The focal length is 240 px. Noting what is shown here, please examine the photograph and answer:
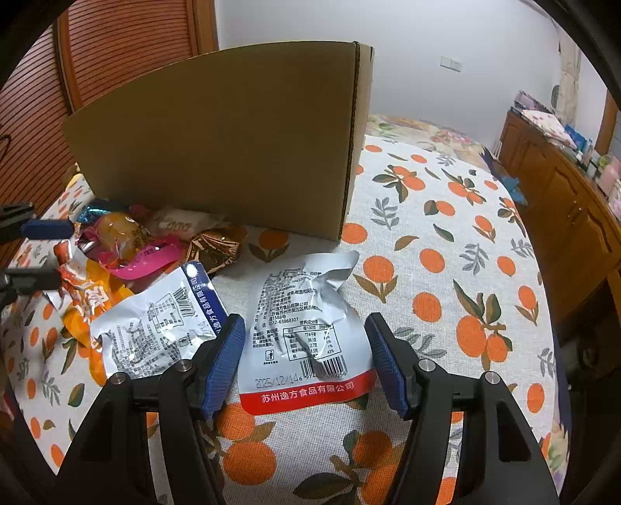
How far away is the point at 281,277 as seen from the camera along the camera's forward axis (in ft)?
0.414

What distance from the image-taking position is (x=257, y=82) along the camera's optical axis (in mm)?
86

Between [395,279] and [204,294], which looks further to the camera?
[395,279]

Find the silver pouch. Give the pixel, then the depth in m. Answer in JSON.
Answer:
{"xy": [306, 330], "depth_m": 0.105}

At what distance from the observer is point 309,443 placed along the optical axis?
8.6cm

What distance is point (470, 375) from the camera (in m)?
0.099

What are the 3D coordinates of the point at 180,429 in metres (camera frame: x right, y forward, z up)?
(-0.034, 0.046, -0.047)

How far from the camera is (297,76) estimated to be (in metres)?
0.081

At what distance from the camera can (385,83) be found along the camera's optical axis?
145.1cm

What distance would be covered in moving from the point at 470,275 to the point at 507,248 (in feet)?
0.214

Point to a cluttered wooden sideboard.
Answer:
[559, 194]

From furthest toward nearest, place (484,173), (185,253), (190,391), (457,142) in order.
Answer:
(457,142)
(484,173)
(185,253)
(190,391)

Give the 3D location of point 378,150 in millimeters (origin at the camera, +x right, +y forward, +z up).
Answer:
(88, 252, 126)

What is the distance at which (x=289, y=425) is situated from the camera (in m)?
0.092

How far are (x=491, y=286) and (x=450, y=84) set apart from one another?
2039mm

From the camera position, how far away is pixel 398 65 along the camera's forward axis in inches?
50.79

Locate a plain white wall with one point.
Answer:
(446, 30)

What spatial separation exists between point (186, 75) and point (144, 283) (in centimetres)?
13.1

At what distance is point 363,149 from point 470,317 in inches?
8.37

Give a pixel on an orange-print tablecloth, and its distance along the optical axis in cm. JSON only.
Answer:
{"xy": [446, 241], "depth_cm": 16.2}

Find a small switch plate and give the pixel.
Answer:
[451,62]

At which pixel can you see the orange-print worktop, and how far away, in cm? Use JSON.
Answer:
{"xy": [446, 272], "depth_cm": 14.4}

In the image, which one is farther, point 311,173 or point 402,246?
point 402,246
